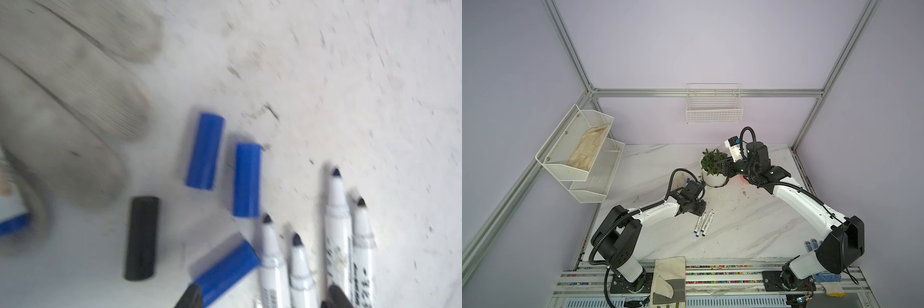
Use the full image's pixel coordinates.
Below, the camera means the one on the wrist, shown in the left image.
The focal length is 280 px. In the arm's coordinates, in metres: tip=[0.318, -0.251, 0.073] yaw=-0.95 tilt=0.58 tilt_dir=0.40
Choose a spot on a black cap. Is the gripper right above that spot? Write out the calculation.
Black cap: pixel (143, 237)
Spot straight below the gripper: (250, 263)
Error right in the picture: about -0.050 m
Error up in the picture: about 0.013 m
Picture right, in the arm's axes = (cos(yaw), sin(yaw)) = (cos(-0.95), sin(-0.95)) = (0.582, -0.813)
Picture up, in the arm's axes = (-sin(yaw), cos(yaw)) = (0.813, 0.582)
Move = error right * picture right + error up * picture up = -0.050 * (0.582, -0.813) + 0.013 * (0.813, 0.582) = (-0.019, 0.048) m
New position = tip + move = (0.318, -0.251) + (-0.019, 0.048) = (0.299, -0.203) m
Distance to move = sqrt((-0.019)^2 + 0.048^2) = 0.052 m
Lined up (within 0.02 m)? 0.052 >= 0.02, so no
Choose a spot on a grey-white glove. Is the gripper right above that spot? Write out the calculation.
Grey-white glove: pixel (47, 70)
Spot straight below the gripper: (250, 263)
Error right in the picture: about -0.093 m
Error up in the picture: about 0.085 m
Picture right, in the arm's axes = (cos(yaw), sin(yaw)) = (cos(-0.95), sin(-0.95)) = (0.582, -0.813)
Picture up, in the arm's axes = (-sin(yaw), cos(yaw)) = (0.813, 0.582)
Move = error right * picture right + error up * picture up = -0.093 * (0.582, -0.813) + 0.085 * (0.813, 0.582) = (0.015, 0.125) m
New position = tip + move = (0.318, -0.251) + (0.015, 0.125) = (0.333, -0.126) m
Distance to move = sqrt(0.015^2 + 0.125^2) = 0.126 m
Lined up (within 0.02 m)? 0.126 >= 0.02, so no
